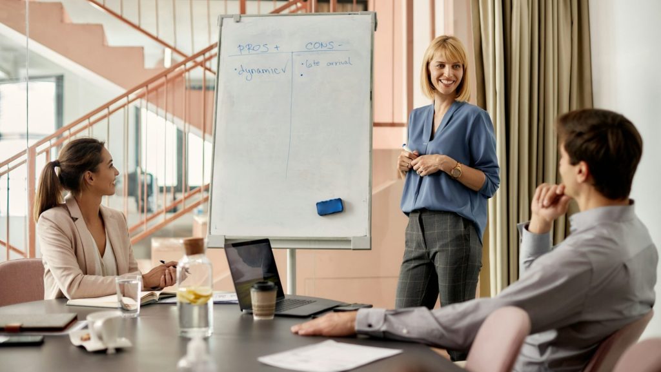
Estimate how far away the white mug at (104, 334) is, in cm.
136.8
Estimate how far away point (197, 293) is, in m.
1.494
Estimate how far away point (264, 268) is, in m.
1.793
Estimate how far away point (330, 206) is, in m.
2.588
